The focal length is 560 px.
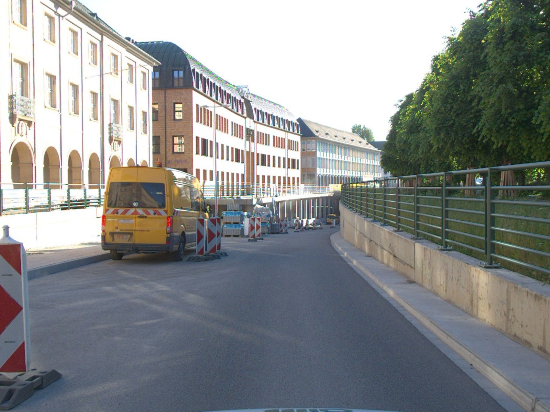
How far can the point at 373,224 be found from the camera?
16278mm

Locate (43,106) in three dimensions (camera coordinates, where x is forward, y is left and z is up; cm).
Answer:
(3457, 1442, 590)

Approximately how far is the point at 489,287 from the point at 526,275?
24.1 inches

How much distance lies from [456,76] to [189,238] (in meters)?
16.3

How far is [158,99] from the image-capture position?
66.8m

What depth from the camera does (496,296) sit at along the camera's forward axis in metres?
6.56

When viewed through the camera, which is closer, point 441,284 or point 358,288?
point 441,284

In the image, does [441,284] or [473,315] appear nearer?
[473,315]

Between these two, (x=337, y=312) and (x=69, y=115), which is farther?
(x=69, y=115)

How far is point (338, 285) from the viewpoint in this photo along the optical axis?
1093 cm

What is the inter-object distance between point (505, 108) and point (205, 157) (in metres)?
54.8

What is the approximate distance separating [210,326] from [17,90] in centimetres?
2968

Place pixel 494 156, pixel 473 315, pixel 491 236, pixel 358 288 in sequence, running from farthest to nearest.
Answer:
pixel 494 156 > pixel 358 288 > pixel 491 236 > pixel 473 315

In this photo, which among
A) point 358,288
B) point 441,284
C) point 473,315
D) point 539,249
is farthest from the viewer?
point 358,288

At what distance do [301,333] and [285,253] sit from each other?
39.2ft

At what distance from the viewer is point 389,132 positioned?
54.3m

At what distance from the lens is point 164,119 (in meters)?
66.8

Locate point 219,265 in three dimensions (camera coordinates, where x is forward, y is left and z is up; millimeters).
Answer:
(14570, 1467, -1478)

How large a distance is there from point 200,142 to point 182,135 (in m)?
3.14

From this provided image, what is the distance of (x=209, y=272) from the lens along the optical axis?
1270cm

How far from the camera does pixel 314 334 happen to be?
671 cm

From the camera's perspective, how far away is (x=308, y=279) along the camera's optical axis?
38.6ft

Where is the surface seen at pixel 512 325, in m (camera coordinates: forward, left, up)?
(6.11, -2.61, -1.26)
